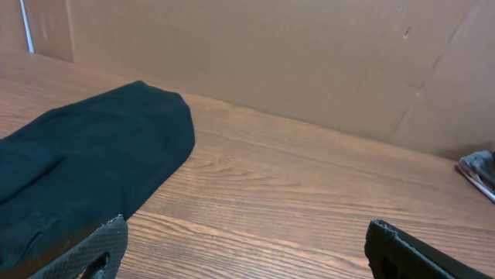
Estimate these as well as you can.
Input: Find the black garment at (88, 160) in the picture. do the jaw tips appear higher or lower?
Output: lower
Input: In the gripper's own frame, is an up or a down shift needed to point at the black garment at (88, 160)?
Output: down
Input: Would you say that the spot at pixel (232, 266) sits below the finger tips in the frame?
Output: yes
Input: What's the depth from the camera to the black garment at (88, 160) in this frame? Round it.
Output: ~32cm
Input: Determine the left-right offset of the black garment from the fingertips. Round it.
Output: left: 21cm
